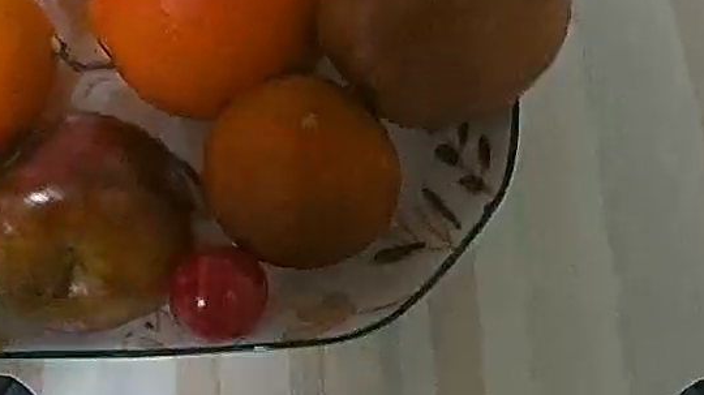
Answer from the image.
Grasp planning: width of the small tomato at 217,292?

about 2.7 centimetres

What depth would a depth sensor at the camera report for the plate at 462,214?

about 23.0 centimetres

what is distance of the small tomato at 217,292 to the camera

about 21.2 centimetres

